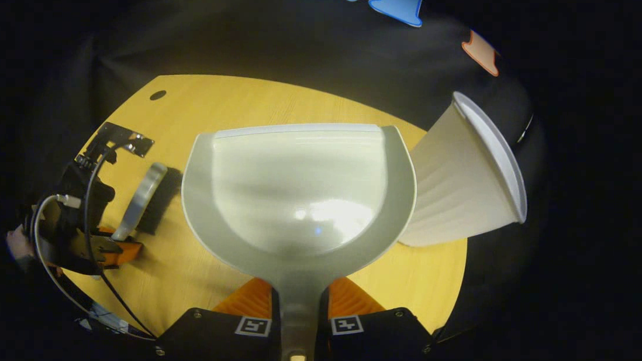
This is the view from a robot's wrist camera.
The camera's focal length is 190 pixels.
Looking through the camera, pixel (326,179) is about 155 mm away.
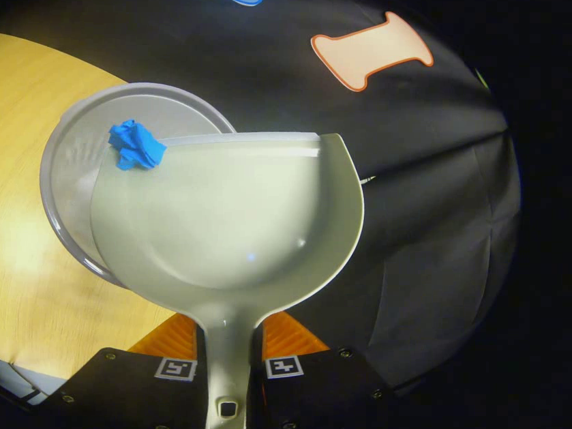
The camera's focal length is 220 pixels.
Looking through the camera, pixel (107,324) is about 236 mm away.
